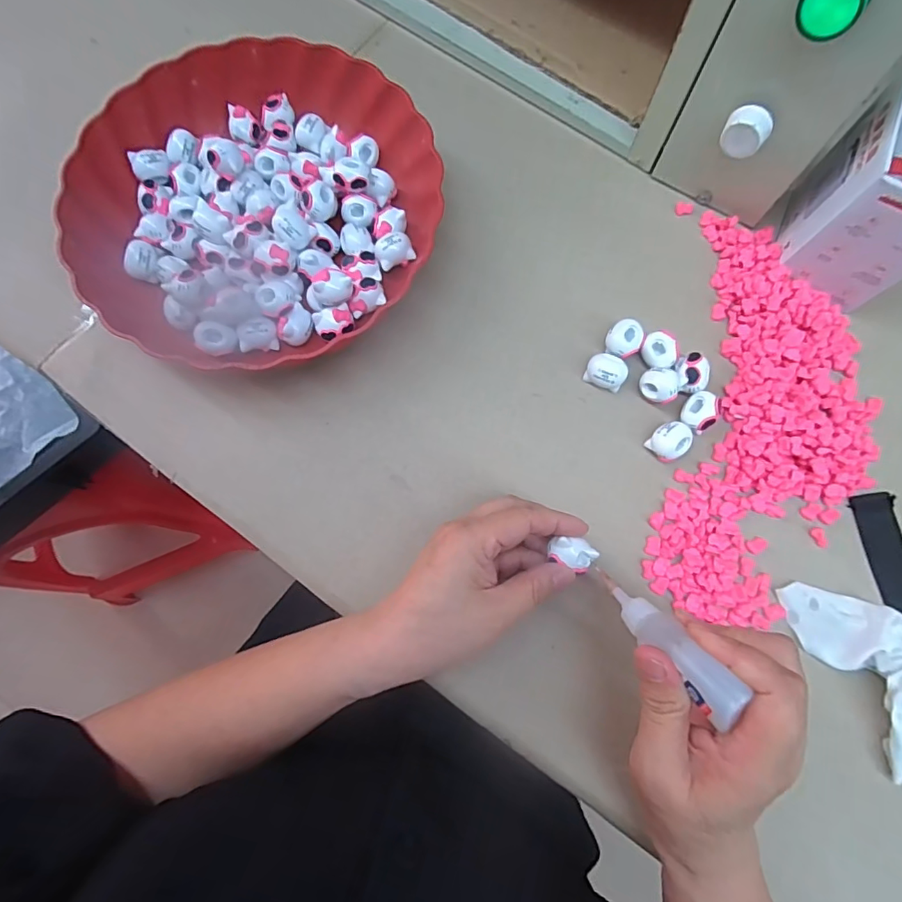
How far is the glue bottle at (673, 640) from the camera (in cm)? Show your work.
Endpoints: (597, 567), (737, 721)
Physical size ~ 10.0 cm
Size in pixels = sqrt((737 - 597)**2 + (721 - 567)**2) = 208 px
Focal length ~ 500 px
Distance from the camera = focal length * physical size / size in pixels = 500 * 10.0 / 208 = 24.0 cm
